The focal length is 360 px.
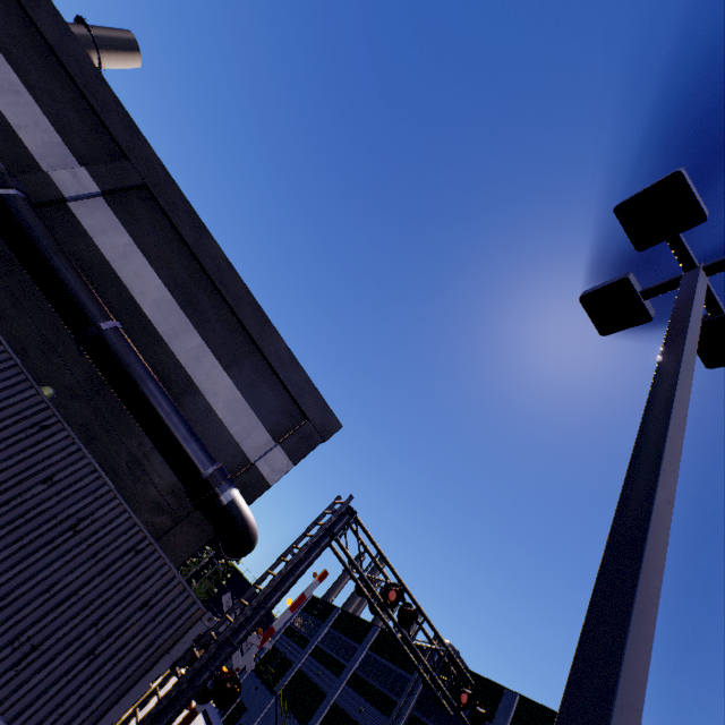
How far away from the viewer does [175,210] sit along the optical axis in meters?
12.9

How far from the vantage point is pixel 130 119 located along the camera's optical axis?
12992 millimetres

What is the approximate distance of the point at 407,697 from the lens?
1069 inches

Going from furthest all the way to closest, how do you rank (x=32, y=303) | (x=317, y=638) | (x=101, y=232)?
(x=317, y=638), (x=101, y=232), (x=32, y=303)

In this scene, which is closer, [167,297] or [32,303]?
[32,303]

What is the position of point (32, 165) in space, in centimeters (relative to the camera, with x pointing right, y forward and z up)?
(-1010, 1109, 601)

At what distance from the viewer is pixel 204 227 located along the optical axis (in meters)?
13.3

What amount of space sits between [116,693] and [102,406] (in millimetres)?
7135

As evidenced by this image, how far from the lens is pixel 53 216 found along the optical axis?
36.1 feet

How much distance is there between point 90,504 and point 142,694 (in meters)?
2.96

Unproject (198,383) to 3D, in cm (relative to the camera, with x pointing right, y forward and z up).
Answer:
(-534, 1184, -68)

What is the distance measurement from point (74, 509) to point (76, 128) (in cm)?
1300

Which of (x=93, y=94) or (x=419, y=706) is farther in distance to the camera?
(x=419, y=706)

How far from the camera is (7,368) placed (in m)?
5.80

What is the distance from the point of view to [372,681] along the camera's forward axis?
105 feet

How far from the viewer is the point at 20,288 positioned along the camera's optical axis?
32.9ft

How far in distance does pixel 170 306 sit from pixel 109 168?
507 cm

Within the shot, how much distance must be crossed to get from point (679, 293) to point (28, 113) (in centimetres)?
1742

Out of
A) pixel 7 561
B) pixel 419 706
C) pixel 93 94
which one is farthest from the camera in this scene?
pixel 419 706

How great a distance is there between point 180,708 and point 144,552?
520 centimetres

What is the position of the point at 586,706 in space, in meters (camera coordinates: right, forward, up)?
(0.82, 1.32, -1.25)

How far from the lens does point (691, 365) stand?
295cm
